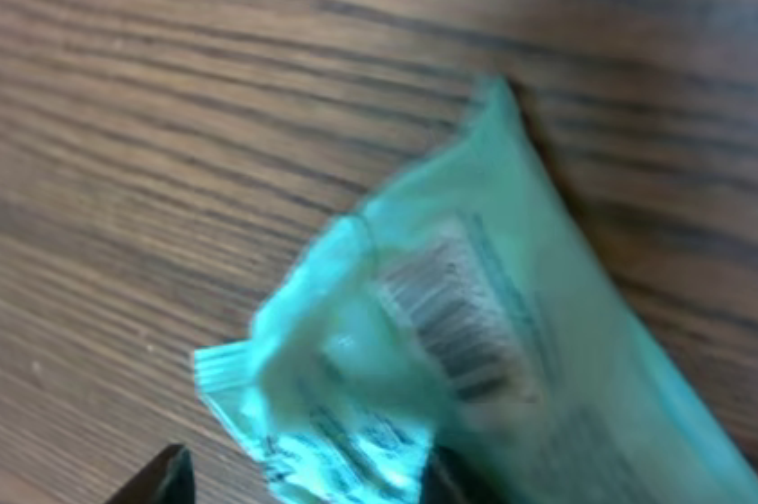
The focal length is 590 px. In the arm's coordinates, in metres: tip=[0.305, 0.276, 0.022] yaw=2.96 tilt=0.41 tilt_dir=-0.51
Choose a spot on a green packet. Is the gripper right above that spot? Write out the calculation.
Green packet: at (447, 332)
Where the gripper would land: (317, 456)
Offset right in the image ≈ 0.018 m
Offset up in the image ≈ 0.022 m
Image right, in the arm's axes = (cos(yaw), sin(yaw)) = (cos(2.96), sin(2.96)) = (-0.984, 0.181)
Image up, in the arm's axes = (-sin(yaw), cos(yaw)) = (-0.181, -0.984)
Move = offset right × image right + offset up × image up = 0.018 × (-0.984, 0.181) + 0.022 × (-0.181, -0.984) = (-0.022, -0.018) m
Goal = tip + move = (0.305, 0.276) + (-0.022, -0.018) = (0.283, 0.258) m
Distance to move = √((-0.022)² + (-0.018)²) = 0.028 m
Lined up (within 0.02 m)? 0.028 ≥ 0.02, so no
